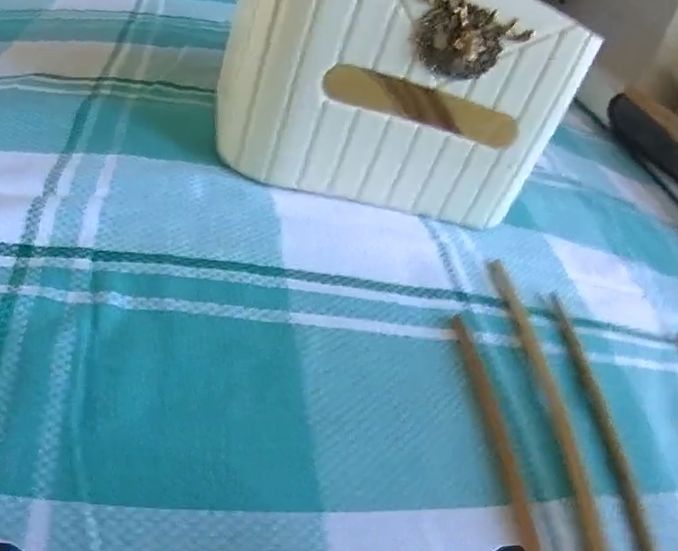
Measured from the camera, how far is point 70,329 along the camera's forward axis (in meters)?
0.153

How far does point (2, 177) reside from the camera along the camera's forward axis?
0.200 meters

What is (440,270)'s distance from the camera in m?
0.244

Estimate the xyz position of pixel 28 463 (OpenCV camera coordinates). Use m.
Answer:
(-0.079, 0.046, 0.117)

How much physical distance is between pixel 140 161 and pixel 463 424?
0.583ft

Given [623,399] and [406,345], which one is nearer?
[406,345]

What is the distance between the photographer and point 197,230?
209 millimetres

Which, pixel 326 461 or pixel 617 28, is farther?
pixel 617 28

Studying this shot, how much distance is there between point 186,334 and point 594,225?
31.7cm

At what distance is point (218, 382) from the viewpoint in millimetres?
159

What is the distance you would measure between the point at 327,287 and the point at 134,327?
0.076 m

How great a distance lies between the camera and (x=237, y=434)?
14.7 centimetres

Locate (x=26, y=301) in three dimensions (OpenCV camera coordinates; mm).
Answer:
(-99, 5, 155)

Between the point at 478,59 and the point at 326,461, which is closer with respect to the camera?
the point at 326,461

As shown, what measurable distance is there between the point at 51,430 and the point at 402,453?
104 mm

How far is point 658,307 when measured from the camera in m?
0.320

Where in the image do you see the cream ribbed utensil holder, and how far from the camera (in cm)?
(400, 68), 22.1 cm

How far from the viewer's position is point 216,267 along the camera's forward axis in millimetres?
196
